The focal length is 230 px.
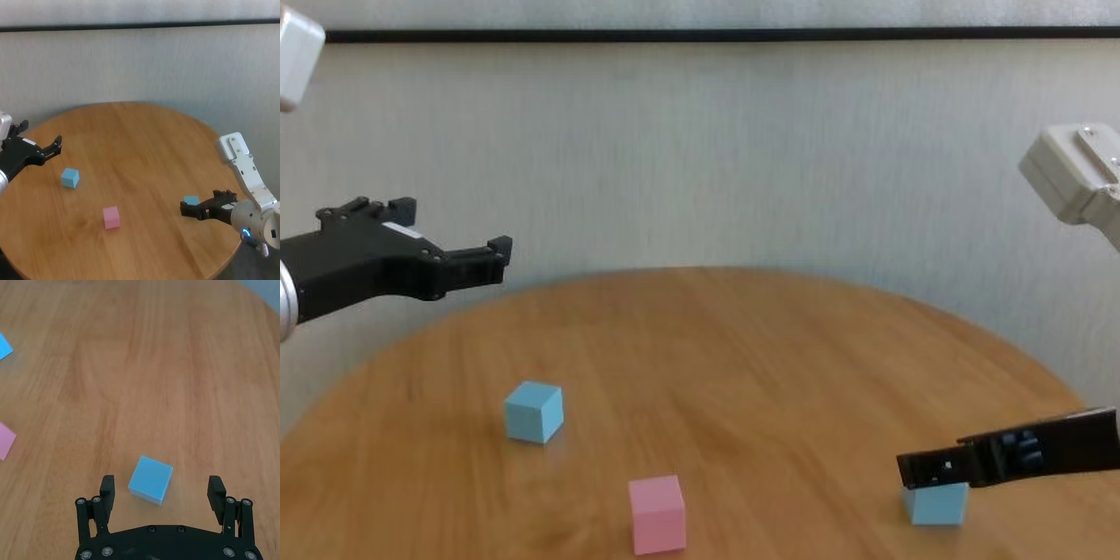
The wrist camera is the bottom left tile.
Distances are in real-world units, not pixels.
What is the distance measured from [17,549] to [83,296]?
1.188ft

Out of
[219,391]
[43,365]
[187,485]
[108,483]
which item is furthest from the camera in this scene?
[43,365]

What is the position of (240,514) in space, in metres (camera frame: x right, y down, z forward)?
(0.058, 0.055, 0.130)

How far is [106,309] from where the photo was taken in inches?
14.08

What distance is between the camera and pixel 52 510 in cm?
21.7

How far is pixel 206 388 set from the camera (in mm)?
273

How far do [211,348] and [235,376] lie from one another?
0.054 meters

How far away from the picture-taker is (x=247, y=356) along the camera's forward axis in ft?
0.962

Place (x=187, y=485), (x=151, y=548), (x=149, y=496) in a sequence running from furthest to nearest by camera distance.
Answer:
(x=187, y=485)
(x=149, y=496)
(x=151, y=548)

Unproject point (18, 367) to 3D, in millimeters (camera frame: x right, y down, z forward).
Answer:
(-161, -69, 308)

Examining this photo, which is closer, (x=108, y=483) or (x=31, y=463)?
(x=108, y=483)

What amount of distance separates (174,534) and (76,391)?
0.723 feet

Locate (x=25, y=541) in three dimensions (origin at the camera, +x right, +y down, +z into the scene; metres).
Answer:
(-0.102, 0.108, 0.205)

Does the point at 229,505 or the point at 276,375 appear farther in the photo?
the point at 276,375

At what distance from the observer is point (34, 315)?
0.361 meters

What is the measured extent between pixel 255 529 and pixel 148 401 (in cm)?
16.6

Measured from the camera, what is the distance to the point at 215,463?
0.749ft

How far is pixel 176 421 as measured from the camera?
254mm

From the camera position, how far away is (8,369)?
0.308m

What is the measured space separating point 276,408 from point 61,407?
247mm

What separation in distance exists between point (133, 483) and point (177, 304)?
0.952 feet

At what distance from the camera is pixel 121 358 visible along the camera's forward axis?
0.305 metres

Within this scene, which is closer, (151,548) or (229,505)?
(151,548)
